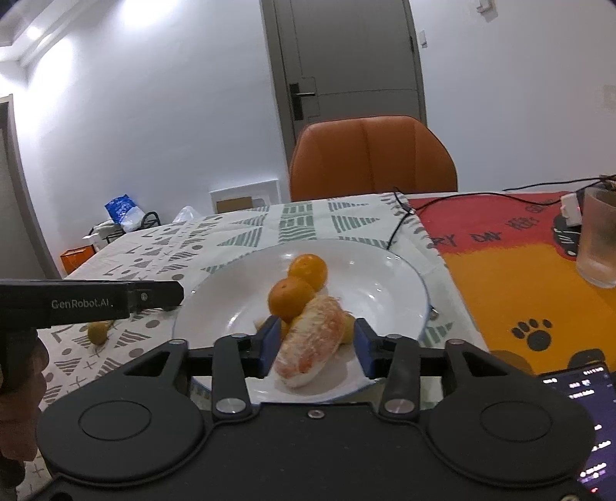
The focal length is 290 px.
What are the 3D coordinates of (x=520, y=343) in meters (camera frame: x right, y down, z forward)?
(0.173, 0.075, 0.189)

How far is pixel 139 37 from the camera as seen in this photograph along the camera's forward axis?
1.268 meters

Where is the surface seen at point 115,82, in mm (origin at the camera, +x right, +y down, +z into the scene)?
(-1445, -1236, 1406)

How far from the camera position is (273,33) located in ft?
4.384

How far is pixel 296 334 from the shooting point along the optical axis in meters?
0.188

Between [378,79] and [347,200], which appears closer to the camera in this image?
[347,200]

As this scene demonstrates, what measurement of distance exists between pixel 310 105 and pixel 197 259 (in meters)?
1.462

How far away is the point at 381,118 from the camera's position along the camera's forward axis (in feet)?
2.639

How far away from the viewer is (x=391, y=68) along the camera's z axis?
4.664 feet

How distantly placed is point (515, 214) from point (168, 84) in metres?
1.979

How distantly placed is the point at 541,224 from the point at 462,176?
101.8 centimetres

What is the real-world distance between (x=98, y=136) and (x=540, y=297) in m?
2.511

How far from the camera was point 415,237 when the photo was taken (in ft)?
1.138

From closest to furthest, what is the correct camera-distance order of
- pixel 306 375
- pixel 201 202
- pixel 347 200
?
pixel 306 375 → pixel 347 200 → pixel 201 202

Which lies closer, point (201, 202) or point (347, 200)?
point (347, 200)

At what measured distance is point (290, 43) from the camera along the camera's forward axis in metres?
1.370

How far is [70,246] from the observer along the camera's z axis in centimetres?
199.6

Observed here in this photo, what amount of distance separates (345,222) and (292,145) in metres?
1.379

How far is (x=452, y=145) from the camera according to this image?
4.238ft

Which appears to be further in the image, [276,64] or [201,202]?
[201,202]

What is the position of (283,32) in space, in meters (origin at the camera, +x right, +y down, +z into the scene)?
(-0.196, -1.324, 1.333)

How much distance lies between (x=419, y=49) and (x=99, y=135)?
2.306 meters

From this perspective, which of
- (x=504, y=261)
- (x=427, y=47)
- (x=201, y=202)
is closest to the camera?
(x=504, y=261)
